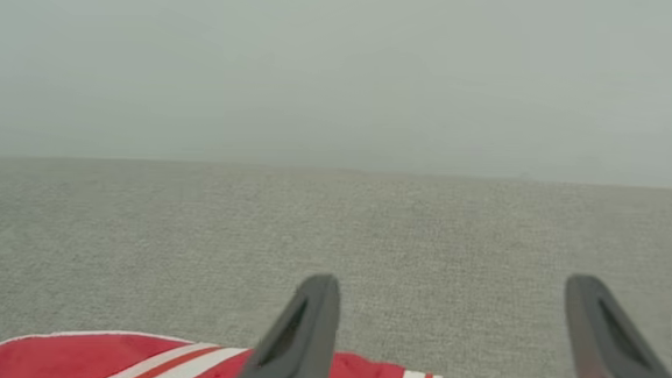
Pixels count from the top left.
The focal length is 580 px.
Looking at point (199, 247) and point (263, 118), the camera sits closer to point (199, 247).
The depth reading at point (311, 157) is 26.3 inches.
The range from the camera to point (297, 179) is 18.1 inches.
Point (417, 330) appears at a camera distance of 11.0 inches.
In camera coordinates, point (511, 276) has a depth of 12.3 inches.
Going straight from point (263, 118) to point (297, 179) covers 8.6 inches.
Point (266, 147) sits 26.8 inches from the camera.
